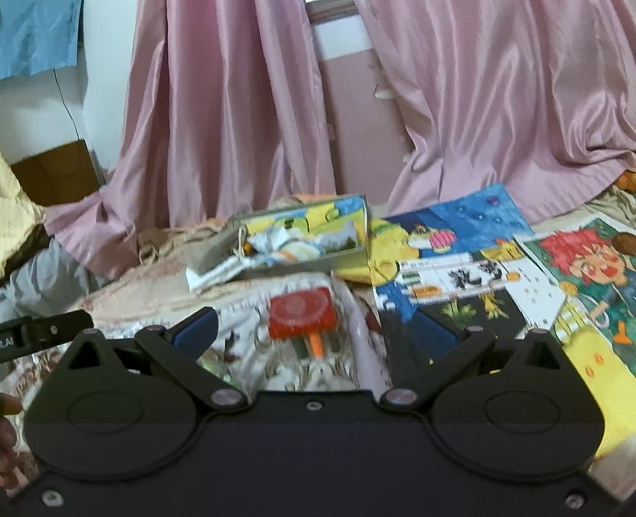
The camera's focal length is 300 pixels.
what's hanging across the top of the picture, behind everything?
those are shiny pink curtains.

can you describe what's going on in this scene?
a dark gripper reaches in from the bottom over a messy surface covered in rumpled fabric. there's an open box, a red thing with an orange stem, and some colorful cartoon-style pictures on the right. pink curtains hang in the back, and part of someone's hand shows at the left edge.

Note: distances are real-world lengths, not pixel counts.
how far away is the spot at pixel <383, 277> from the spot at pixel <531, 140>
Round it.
53cm.

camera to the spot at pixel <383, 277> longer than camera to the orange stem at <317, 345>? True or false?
True.

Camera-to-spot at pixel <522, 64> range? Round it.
47cm.

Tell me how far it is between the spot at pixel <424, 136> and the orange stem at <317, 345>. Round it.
52cm.

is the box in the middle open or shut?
open, with stuff inside

